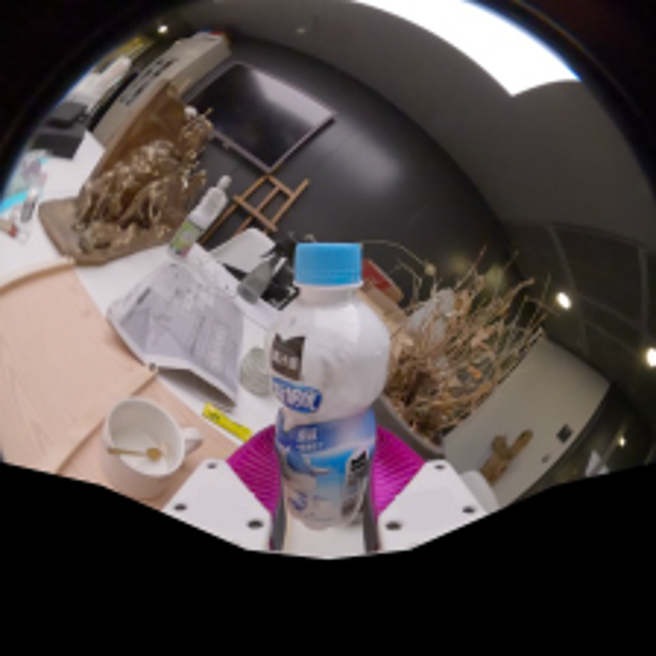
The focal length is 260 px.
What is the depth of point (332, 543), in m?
0.290
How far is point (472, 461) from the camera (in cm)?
283.8
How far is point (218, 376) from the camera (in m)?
0.392
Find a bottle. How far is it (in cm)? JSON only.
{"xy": [326, 352], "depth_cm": 8.8}
